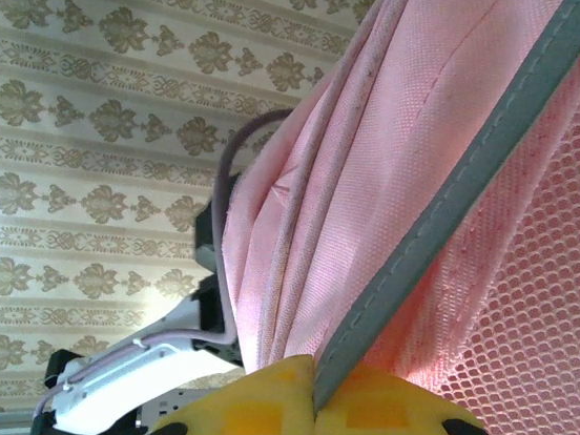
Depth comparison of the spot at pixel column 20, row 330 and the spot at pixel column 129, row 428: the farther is the spot at pixel column 20, row 330.
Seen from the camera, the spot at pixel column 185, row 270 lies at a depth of 0.78 m.
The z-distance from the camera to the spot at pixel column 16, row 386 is 0.74 m.
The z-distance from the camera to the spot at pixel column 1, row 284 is 0.69 m.
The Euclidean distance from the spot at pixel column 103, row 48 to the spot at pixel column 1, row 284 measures 0.42 m.
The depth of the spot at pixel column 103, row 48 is 0.65 m.
